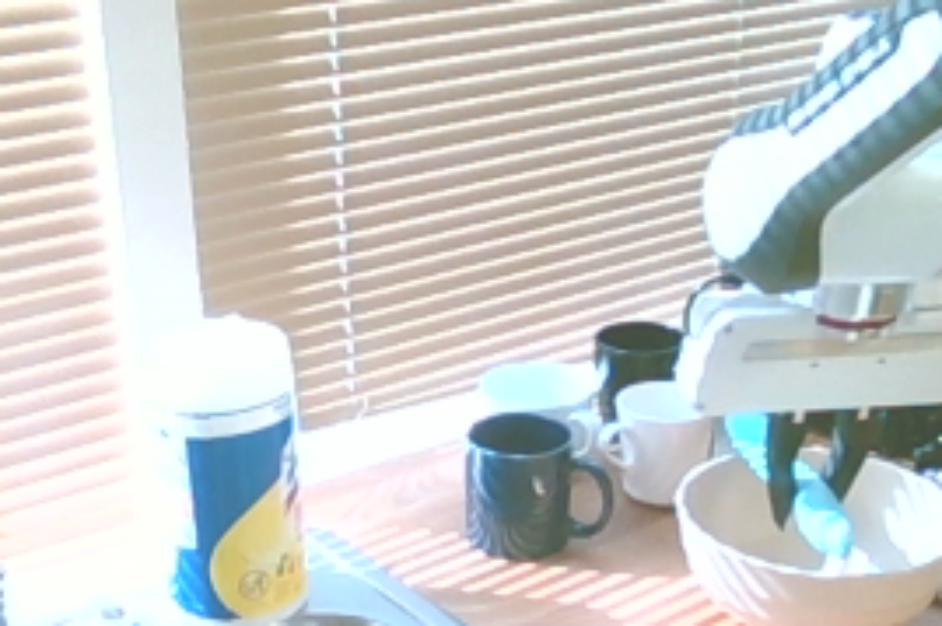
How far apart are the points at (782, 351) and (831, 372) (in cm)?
3.6
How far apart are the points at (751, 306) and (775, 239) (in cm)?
16.4
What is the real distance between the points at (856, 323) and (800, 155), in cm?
22.1
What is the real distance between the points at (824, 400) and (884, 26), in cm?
33.8
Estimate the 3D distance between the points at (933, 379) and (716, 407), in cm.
13.9
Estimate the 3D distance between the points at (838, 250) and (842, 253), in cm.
0.4
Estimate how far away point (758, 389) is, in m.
0.88
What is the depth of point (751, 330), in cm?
85.8
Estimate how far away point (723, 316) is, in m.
0.85
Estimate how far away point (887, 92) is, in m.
0.60
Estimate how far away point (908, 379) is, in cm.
88.2
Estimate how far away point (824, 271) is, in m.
0.72
